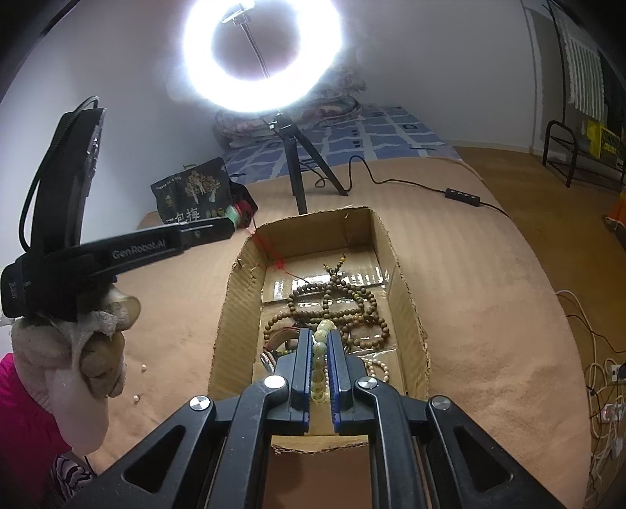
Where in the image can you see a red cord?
(270,250)

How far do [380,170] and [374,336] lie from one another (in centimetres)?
41.8

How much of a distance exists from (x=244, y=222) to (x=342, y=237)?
230 mm

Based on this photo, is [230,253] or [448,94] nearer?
[230,253]

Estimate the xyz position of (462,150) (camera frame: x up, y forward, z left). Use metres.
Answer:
(0.860, 1.305, -1.038)

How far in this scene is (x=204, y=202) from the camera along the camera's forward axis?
447mm

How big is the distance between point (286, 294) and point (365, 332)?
0.11 meters

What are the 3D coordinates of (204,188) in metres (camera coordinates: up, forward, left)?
(0.169, 0.428, 0.222)

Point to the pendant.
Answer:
[233,212]

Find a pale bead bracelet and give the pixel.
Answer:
(320, 360)

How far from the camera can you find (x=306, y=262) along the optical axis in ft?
1.10

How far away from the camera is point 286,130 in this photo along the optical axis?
36.0 centimetres

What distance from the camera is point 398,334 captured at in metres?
0.23

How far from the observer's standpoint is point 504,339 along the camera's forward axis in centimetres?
19.6

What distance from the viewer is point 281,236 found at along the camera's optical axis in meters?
0.33

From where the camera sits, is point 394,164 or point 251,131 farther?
point 251,131

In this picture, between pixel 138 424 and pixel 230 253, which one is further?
pixel 230 253

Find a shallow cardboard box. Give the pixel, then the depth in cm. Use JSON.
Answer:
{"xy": [407, 313], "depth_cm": 20.1}

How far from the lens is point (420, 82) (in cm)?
108.4

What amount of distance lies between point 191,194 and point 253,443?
1.674ft

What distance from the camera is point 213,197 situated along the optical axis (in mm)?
434
